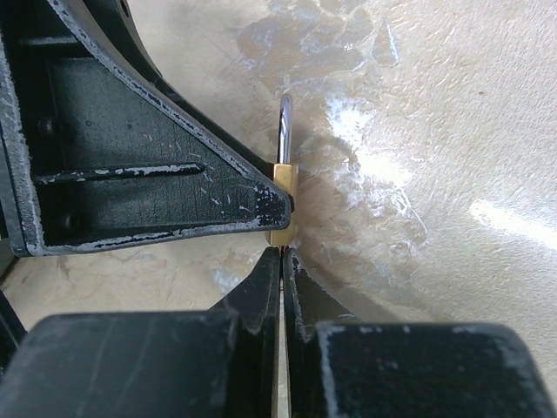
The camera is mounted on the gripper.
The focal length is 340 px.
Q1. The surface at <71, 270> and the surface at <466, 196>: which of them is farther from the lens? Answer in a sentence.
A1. My answer is the surface at <71, 270>.

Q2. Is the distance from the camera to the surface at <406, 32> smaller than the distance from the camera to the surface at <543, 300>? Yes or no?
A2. No

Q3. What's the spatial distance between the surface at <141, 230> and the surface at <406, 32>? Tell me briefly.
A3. About 13.6 centimetres, straight-line.

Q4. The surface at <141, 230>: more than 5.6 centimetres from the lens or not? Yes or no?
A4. Yes

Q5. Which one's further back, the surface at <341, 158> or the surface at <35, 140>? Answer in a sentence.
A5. It would be the surface at <341, 158>.

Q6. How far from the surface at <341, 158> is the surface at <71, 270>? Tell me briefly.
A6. Around 22.1 centimetres.

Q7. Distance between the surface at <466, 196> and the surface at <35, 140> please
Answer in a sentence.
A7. The distance is about 14.4 centimetres.

